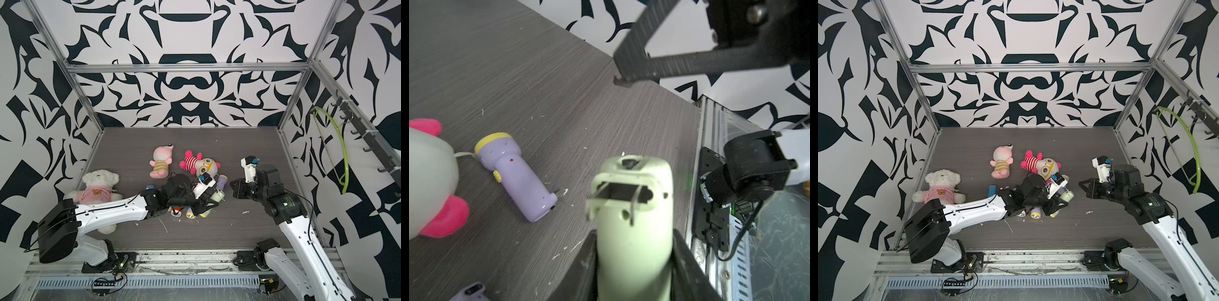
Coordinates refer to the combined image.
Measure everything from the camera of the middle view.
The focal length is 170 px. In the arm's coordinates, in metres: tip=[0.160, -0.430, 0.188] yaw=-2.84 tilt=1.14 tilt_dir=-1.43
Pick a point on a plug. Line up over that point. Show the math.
Plug: at (631, 208)
Spot straight below the gripper: (631, 239)
Offset right in the image ≈ -0.015 m
Offset up in the image ≈ 0.003 m
Image right, in the arm's axes = (cos(yaw), sin(yaw)) = (cos(-2.84), sin(-2.84)) = (-0.955, -0.297)
Image up, in the arm's axes = (-sin(yaw), cos(yaw)) = (0.297, -0.955)
Move = offset right × image right + offset up × image up = -0.015 × (-0.955, -0.297) + 0.003 × (0.297, -0.955) = (0.015, 0.002) m
New position = tip + move = (0.160, -0.430) + (0.015, 0.002) = (0.175, -0.428) m
Distance to move = √(0.015² + 0.002²) = 0.015 m
Lined up already (within 0.02 m)? 0.015 < 0.02, so yes
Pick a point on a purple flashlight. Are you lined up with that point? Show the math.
Purple flashlight: at (516, 177)
Spot straight below the gripper: (631, 239)
Offset right in the image ≈ -0.111 m
Offset up in the image ≈ 0.083 m
Image right, in the arm's axes = (cos(yaw), sin(yaw)) = (cos(-2.84), sin(-2.84)) = (-0.955, -0.297)
Image up, in the arm's axes = (-sin(yaw), cos(yaw)) = (0.297, -0.955)
Move = offset right × image right + offset up × image up = -0.111 × (-0.955, -0.297) + 0.083 × (0.297, -0.955) = (0.131, -0.046) m
New position = tip + move = (0.160, -0.430) + (0.131, -0.046) = (0.291, -0.476) m
Distance to move = √(0.131² + (-0.046)²) = 0.139 m
Lined up (within 0.02 m)? 0.139 ≥ 0.02, so no
